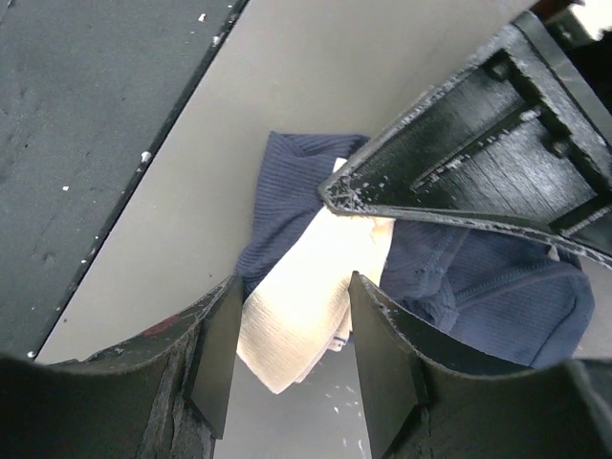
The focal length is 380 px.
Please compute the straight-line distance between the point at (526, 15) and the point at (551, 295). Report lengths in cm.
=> 13.7 cm
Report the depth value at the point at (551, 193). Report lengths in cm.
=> It's 11.9 cm away.
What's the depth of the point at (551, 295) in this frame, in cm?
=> It's about 18.2 cm away.
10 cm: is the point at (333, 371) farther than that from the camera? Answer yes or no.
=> Yes
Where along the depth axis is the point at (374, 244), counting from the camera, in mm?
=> It's 155 mm away.
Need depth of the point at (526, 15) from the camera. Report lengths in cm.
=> Roughly 9.7 cm.
